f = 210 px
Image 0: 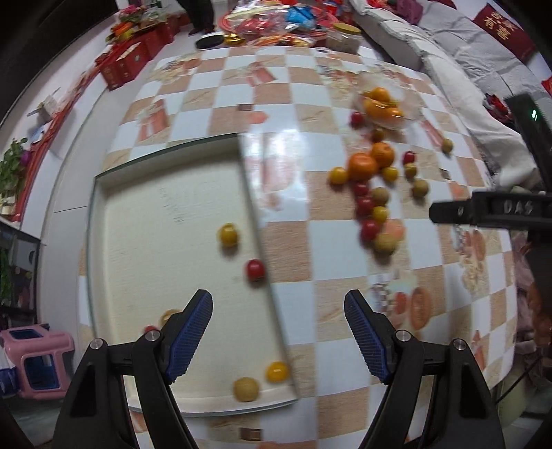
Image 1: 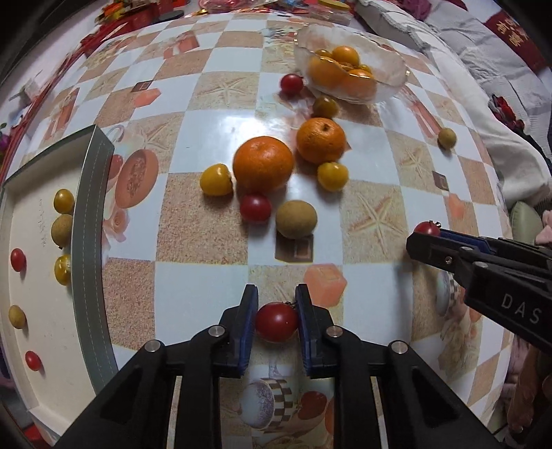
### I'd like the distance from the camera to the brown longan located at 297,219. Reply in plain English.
4.8 inches or so.

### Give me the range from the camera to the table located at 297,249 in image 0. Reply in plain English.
The depth is 8.9 inches.

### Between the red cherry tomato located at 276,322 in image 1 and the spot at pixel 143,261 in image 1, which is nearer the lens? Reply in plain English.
It's the red cherry tomato located at 276,322 in image 1.

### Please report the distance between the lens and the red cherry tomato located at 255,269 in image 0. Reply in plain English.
Estimated at 7.9 inches.

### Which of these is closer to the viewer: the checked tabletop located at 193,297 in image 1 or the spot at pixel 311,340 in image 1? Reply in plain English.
The spot at pixel 311,340 in image 1 is closer.

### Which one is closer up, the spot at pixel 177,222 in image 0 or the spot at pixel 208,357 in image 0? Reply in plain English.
Pretty sure it's the spot at pixel 208,357 in image 0.

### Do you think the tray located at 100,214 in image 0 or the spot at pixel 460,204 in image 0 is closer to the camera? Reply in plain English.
Pretty sure it's the spot at pixel 460,204 in image 0.

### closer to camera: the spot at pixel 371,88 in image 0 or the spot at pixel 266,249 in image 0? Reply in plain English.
It's the spot at pixel 266,249 in image 0.

